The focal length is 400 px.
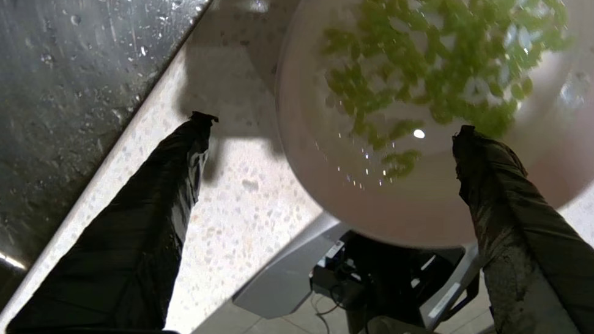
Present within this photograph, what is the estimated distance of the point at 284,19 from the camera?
0.501 ft

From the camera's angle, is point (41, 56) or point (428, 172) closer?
point (428, 172)

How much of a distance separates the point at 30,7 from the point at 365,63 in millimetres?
340

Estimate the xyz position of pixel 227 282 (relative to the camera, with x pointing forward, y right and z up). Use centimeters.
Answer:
(22.2, -3.9, -6.5)

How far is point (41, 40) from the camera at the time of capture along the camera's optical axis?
352 mm

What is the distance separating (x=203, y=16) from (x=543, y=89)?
0.135 meters

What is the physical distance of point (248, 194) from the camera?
0.633 ft

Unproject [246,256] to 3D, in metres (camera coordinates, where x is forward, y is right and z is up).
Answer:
(0.214, -0.028, -0.048)

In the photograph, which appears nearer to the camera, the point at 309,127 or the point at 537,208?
the point at 537,208

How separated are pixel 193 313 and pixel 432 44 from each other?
0.634 ft

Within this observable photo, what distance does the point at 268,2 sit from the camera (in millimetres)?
149

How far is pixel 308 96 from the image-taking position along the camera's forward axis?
0.501 feet

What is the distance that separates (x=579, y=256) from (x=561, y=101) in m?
0.102

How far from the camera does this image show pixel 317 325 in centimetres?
161.6

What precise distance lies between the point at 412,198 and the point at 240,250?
0.311ft

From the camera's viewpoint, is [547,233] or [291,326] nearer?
[547,233]

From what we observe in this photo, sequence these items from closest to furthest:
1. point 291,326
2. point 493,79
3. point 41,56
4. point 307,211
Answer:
point 493,79 < point 307,211 < point 41,56 < point 291,326

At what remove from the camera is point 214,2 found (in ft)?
0.489

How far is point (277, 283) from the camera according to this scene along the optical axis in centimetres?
101.3

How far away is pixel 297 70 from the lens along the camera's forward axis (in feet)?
0.483

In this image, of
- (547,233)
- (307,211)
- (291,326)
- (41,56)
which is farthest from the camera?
(291,326)

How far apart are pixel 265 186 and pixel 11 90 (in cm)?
33.1

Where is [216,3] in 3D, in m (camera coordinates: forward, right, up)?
(0.149, -0.031, 0.061)
